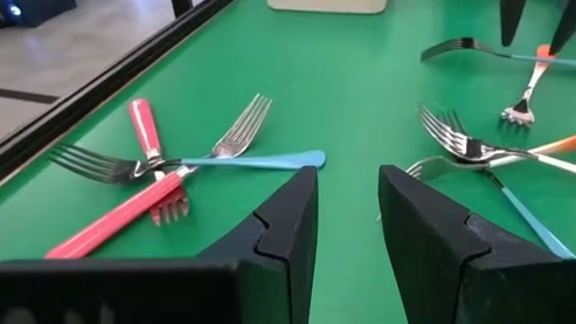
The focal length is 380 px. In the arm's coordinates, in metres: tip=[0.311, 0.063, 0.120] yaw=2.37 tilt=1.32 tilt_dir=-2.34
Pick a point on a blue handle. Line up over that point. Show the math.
Blue handle: pixel (547, 236)
Where the gripper would land: below the image
Error right in the image ≈ 0.132 m
Error up in the image ≈ 0.071 m
Image right, in the arm's axes = (cos(yaw), sin(yaw)) = (cos(2.37), sin(2.37)) = (-0.717, 0.697)
Image up, in the arm's axes = (-sin(yaw), cos(yaw)) = (-0.697, -0.717)
Move = error right × image right + error up × image up = 0.132 × (-0.717, 0.697) + 0.071 × (-0.697, -0.717) = (-0.144, 0.041) m
Target = tip + move = (0.311, 0.063) + (-0.144, 0.041) = (0.167, 0.104) m
Length of the move = √((-0.144)² + 0.041²) = 0.150 m
Lined up to begin with (within 0.02 m)? 0.150 ≥ 0.02, so no
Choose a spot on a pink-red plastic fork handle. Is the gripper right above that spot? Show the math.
Pink-red plastic fork handle: pixel (90, 238)
Where the gripper would land: below the image
Error right in the image ≈ -0.157 m
Error up in the image ≈ 0.075 m
Image right, in the arm's axes = (cos(yaw), sin(yaw)) = (cos(2.37), sin(2.37)) = (-0.717, 0.697)
Image up, in the arm's axes = (-sin(yaw), cos(yaw)) = (-0.697, -0.717)
Move = error right × image right + error up × image up = -0.157 × (-0.717, 0.697) + 0.075 × (-0.697, -0.717) = (0.060, -0.163) m
Target = tip + move = (0.311, 0.063) + (0.060, -0.163) = (0.371, -0.100) m
Length of the move = √(0.060² + (-0.163)²) = 0.174 m
Lined up (within 0.02 m)? 0.174 ≥ 0.02, so no
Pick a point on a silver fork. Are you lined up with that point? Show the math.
Silver fork: pixel (235, 142)
Where the gripper would land: below the image
Error right in the image ≈ -0.079 m
Error up in the image ≈ 0.169 m
Image right, in the arm's axes = (cos(yaw), sin(yaw)) = (cos(2.37), sin(2.37)) = (-0.717, 0.697)
Image up, in the arm's axes = (-sin(yaw), cos(yaw)) = (-0.697, -0.717)
Move = error right × image right + error up × image up = -0.079 × (-0.717, 0.697) + 0.169 × (-0.697, -0.717) = (-0.061, -0.176) m
Target = tip + move = (0.311, 0.063) + (-0.061, -0.176) = (0.250, -0.113) m
Length of the move = √((-0.061)² + (-0.176)²) = 0.186 m
Lined up (within 0.02 m)? 0.186 ≥ 0.02, so no
